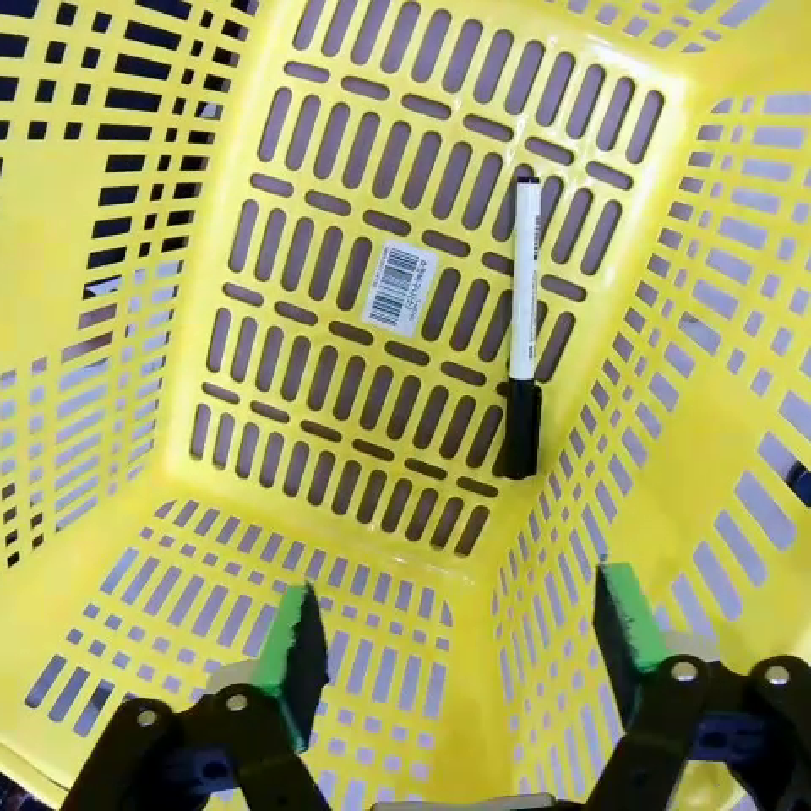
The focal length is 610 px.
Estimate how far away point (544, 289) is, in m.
0.263
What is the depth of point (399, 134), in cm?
24.4
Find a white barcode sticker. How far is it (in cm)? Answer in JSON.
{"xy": [397, 286], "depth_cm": 26.8}
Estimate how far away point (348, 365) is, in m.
0.287
